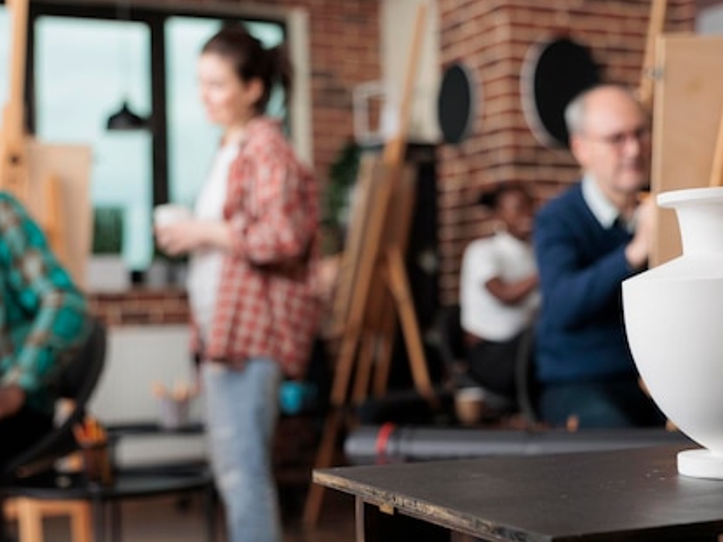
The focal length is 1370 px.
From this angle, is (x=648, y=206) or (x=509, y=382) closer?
(x=648, y=206)

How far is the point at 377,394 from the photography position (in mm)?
6036

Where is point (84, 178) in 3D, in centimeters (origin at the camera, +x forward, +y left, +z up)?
(393, 79, 27)

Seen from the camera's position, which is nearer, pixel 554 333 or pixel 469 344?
pixel 554 333

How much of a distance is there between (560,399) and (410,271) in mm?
3257

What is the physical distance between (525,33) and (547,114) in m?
0.39

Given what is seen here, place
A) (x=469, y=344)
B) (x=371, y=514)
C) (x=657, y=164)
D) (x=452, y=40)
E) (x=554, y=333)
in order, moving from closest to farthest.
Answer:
(x=371, y=514) → (x=657, y=164) → (x=554, y=333) → (x=469, y=344) → (x=452, y=40)

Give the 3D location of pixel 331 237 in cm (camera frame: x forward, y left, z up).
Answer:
(720, 16, 17)

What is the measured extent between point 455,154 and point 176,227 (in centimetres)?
344

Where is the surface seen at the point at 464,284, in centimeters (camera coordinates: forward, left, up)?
(543, -41, -6)

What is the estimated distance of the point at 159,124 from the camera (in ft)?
24.2

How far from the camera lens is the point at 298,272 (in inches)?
134

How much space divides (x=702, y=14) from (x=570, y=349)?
3275mm

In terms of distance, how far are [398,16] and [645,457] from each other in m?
6.31

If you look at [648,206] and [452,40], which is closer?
[648,206]

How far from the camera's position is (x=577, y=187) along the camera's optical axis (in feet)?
10.5

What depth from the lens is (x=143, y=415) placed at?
6.95 metres

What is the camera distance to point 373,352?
6.23m

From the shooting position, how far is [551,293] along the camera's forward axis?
307 cm

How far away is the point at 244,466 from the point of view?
10.6 ft

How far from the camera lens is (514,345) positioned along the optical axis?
3.98m

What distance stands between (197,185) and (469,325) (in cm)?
256

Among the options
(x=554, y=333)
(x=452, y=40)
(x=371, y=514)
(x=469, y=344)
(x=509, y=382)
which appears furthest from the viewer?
(x=452, y=40)
